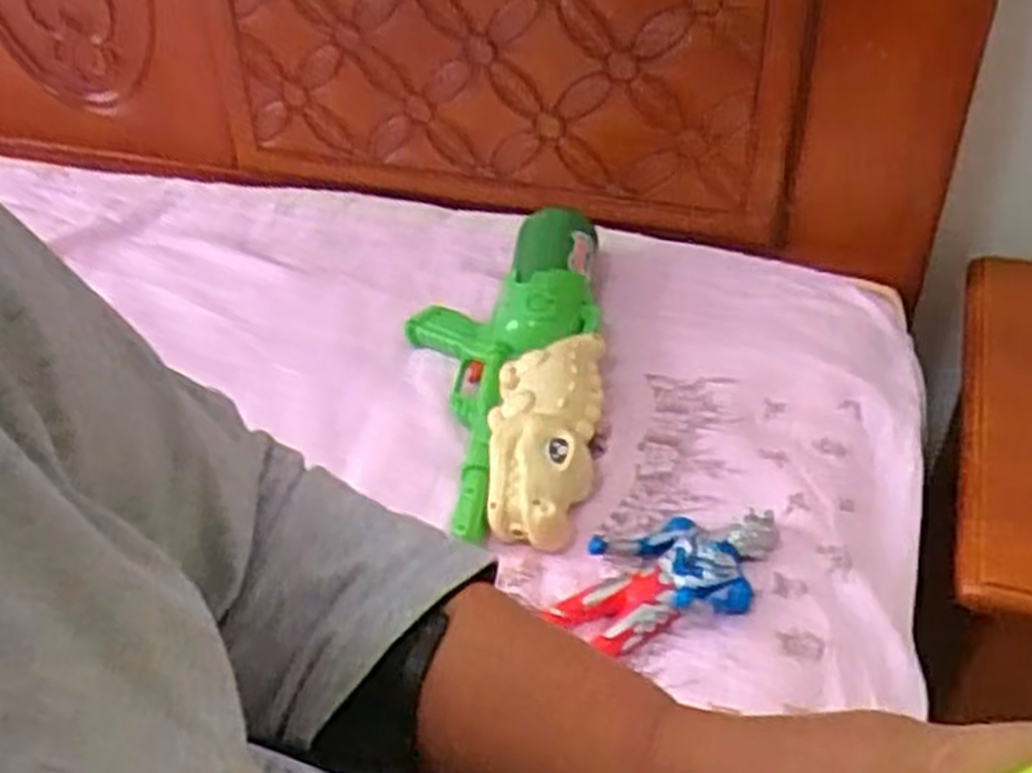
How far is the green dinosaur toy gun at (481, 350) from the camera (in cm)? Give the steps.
Edge pixels: (543, 208), (543, 549)
Actual size ~ 28.0 cm
Size in the image = 549 - 208 = 341 px
Focal length ~ 1030 px
Depth = focal length * actual size / size in the image = 1030 * 28.0 / 341 = 84.6 cm
